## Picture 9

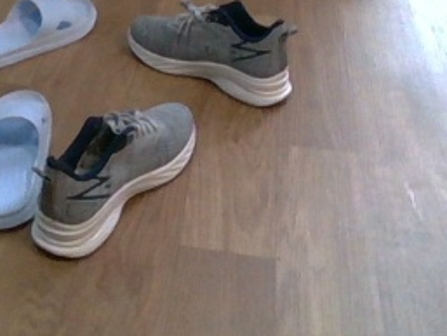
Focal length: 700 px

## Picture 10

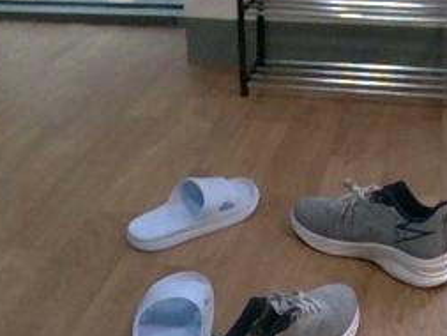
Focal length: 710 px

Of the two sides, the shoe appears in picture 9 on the left.
